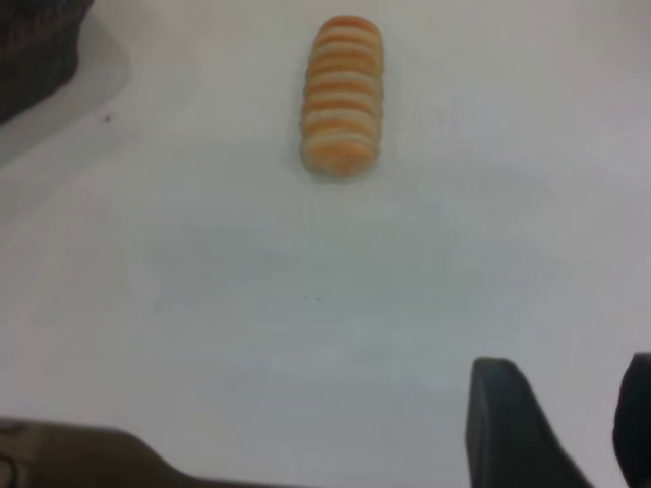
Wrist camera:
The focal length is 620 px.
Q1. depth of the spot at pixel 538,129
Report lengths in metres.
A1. 0.522 metres

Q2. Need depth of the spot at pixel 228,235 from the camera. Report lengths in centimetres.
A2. 47.7 centimetres

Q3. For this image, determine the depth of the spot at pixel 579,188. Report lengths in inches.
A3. 19.6 inches

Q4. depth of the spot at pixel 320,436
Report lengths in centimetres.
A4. 41.2 centimetres

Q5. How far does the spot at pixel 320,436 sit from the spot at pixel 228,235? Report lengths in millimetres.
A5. 166 millimetres

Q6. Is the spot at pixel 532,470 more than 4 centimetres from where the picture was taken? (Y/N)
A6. Y

